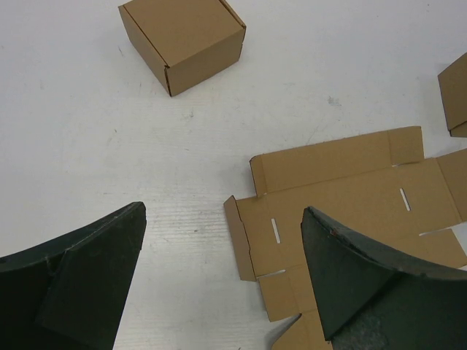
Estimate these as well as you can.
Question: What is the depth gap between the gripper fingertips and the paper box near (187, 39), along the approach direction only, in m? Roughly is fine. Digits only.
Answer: 0.25

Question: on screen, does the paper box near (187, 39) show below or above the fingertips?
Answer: above

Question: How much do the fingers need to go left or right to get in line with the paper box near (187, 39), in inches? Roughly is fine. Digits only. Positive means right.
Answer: -2

